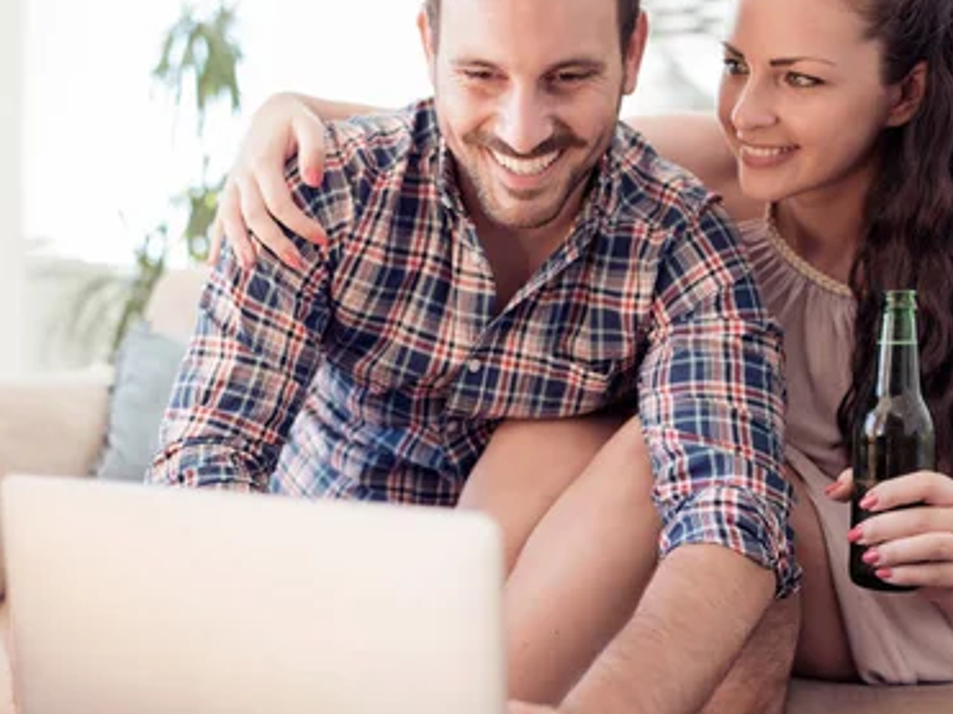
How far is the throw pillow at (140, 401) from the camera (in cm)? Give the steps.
Opposite edges: (157, 331), (114, 481)
True span ≈ 25.2 cm
Span in the image = √((157 − 114)² + (481 − 331)²) = 156 px
Focal length ≈ 1350 px
Distance = focal length × true span ÷ span in the image = 1350 × 25.2 ÷ 156 = 218.1 cm
